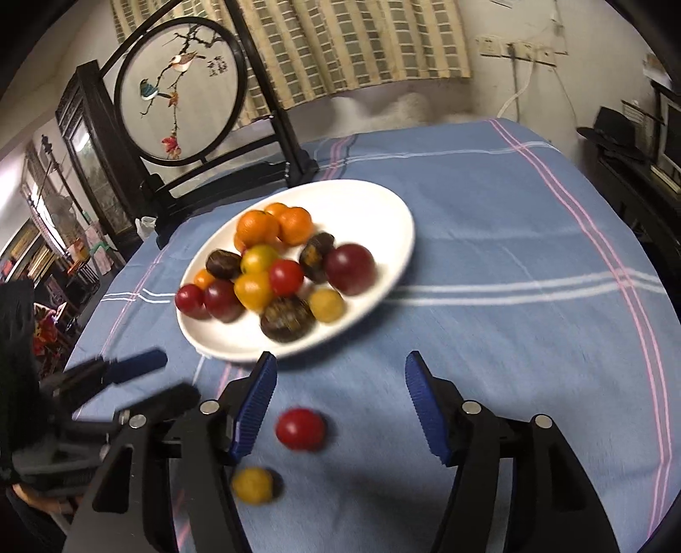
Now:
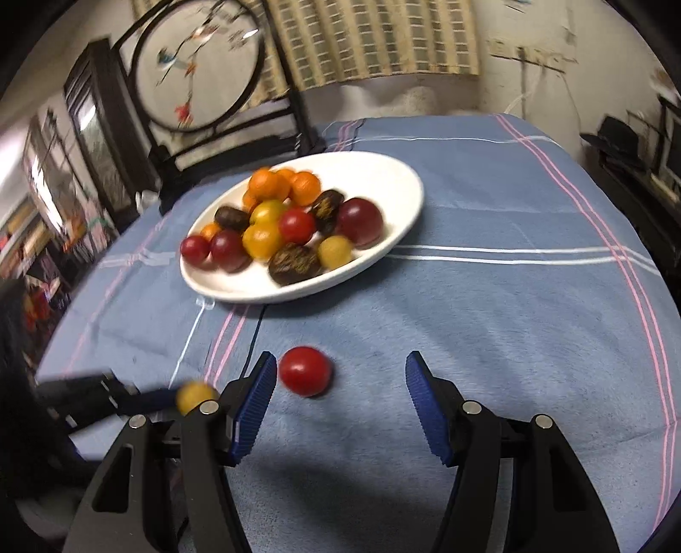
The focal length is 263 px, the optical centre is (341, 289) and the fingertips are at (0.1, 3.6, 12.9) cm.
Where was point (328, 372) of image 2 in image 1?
[323, 432]
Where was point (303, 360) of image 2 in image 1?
[298, 420]
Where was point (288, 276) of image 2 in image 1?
[280, 333]
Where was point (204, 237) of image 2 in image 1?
[197, 286]
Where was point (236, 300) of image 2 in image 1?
[231, 359]
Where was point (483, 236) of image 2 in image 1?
[480, 271]
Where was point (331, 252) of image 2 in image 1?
[321, 308]
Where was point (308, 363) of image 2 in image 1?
[303, 424]
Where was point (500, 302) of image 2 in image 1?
[496, 349]
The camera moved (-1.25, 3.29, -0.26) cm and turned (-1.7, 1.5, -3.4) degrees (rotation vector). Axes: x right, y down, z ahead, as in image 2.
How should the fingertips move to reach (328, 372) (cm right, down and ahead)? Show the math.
In image 1: (323, 432)
Lens distortion: too large to triangulate
Estimated depth ~ 14.2 cm
Right of the camera ~ -0.7 cm
Down from the camera ~ 4.7 cm
Offset = (right, down, depth) - fingertips = (-0.7, 4.7, 14.2) - (0.1, 3.6, 12.9) = (-0.8, 1.1, 1.3) cm
Between the fingers? maybe
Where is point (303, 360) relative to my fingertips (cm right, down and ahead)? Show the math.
In image 1: (298, 420)
Lens distortion: too large to triangulate
Estimated depth ~ 14.1 cm
Right of the camera ~ -2.1 cm
Down from the camera ~ 4.0 cm
Offset = (right, down, depth) - fingertips = (-2.1, 4.0, 14.1) - (0.1, 3.6, 12.9) = (-2.2, 0.4, 1.2) cm
Between the fingers? maybe
